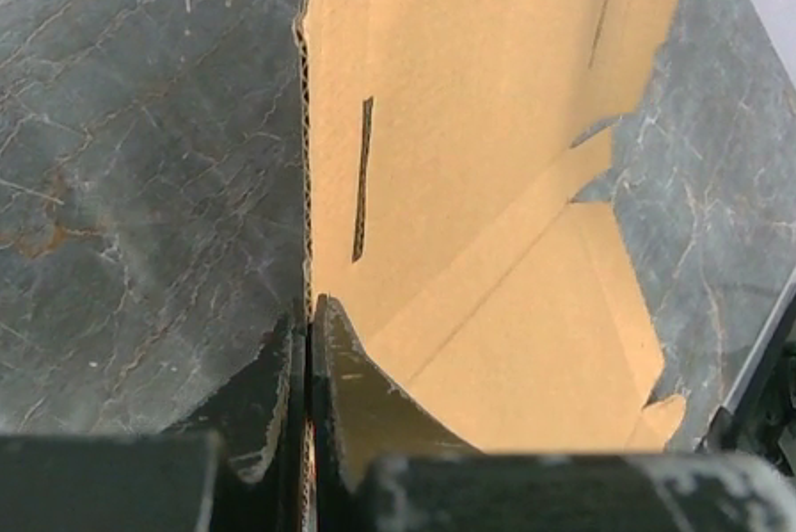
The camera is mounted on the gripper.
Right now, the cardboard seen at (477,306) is 17.0 centimeters from the gripper tips.
